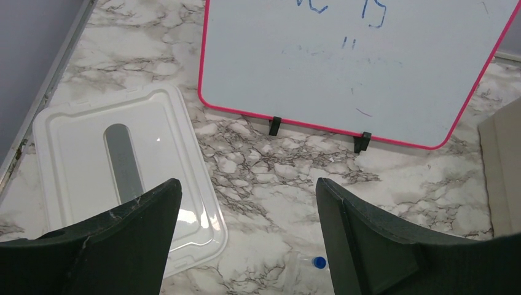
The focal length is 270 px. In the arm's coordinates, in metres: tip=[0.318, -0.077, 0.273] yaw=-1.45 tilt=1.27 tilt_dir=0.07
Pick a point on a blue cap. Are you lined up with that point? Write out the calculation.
Blue cap: at (319, 261)
Going straight down, the gripper lands at: (227, 230)
Error right in the image ≈ 0.104 m
Error up in the image ≈ -0.041 m
Image right, in the arm's axes = (cos(yaw), sin(yaw)) = (cos(-1.45), sin(-1.45)) = (0.121, -0.993)
Image up, in the arm's axes = (-sin(yaw), cos(yaw)) = (0.993, 0.121)
Move = error right × image right + error up × image up = 0.104 × (0.121, -0.993) + (-0.041) × (0.993, 0.121) = (-0.028, -0.108) m
New position = tip + move = (0.318, -0.077) + (-0.028, -0.108) = (0.290, -0.185) m
Distance to move = √((-0.028)² + (-0.108)²) = 0.112 m
Lined up (within 0.02 m)? 0.112 ≥ 0.02, so no
